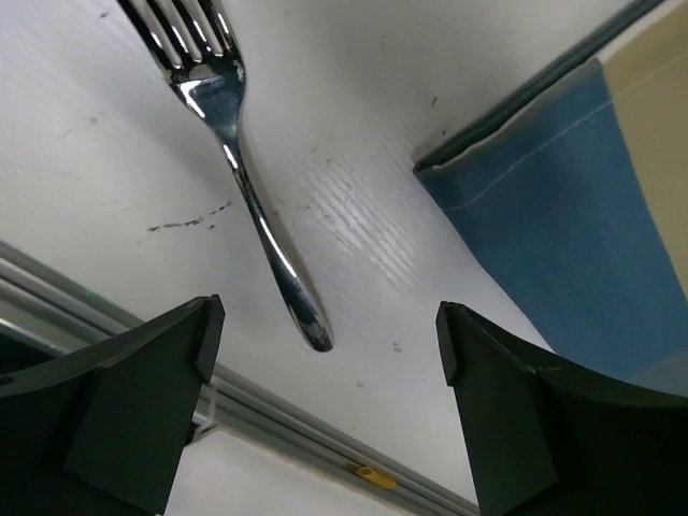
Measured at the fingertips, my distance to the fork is 9.6 cm.
